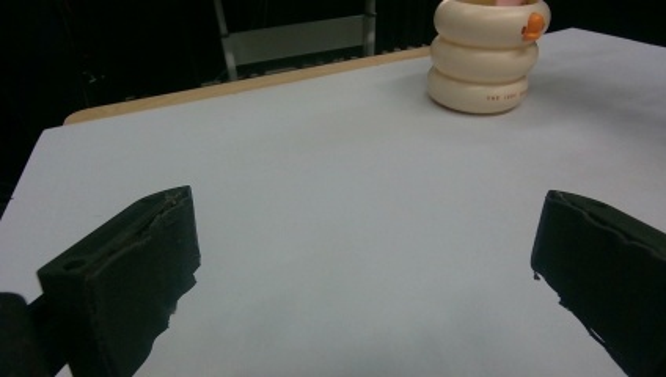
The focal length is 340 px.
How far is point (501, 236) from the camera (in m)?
0.22
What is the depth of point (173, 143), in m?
0.32
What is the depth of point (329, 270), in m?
0.20
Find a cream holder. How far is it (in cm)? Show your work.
Location: (484, 51)
Opposite edges: (432, 56), (536, 56)
Apparent span = 536 - 432 = 104 px
Real span: about 9.4 cm
Depth = focal length * real span / apparent span = 340 * 9.4 / 104 = 30.7 cm
